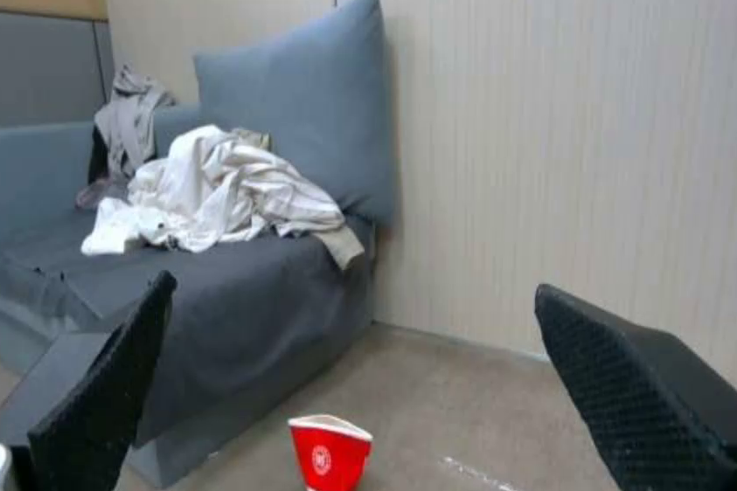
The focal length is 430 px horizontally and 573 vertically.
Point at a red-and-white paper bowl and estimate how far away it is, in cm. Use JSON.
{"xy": [330, 458], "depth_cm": 71.1}
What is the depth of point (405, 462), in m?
0.798
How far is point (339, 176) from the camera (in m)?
1.105
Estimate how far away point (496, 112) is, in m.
0.993
